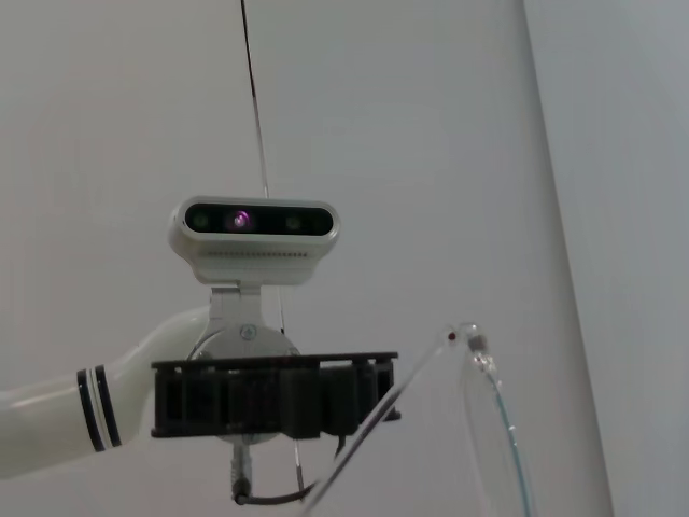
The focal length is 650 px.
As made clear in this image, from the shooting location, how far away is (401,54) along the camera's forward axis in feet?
2.677

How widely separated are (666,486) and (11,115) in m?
0.841

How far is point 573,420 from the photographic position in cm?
84.4

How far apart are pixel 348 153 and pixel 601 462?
0.511 meters

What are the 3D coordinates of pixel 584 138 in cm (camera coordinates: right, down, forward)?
(27.3, -14.3, 77.3)

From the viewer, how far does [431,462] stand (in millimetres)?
805

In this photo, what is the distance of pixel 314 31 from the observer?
2.618ft

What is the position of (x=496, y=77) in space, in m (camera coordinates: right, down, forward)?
(0.186, -0.235, 0.841)

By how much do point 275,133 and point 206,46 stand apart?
0.127 m

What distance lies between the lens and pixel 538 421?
2.753 ft

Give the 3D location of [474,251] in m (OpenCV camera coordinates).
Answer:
(0.157, -0.011, 0.838)

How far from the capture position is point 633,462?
2.497 ft

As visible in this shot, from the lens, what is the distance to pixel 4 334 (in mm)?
754

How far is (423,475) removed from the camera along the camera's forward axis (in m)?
0.803

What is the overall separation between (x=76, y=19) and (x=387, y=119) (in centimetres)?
38.0

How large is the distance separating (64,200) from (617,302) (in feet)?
2.130

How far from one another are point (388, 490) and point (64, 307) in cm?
44.2

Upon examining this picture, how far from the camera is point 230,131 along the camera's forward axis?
0.790 meters
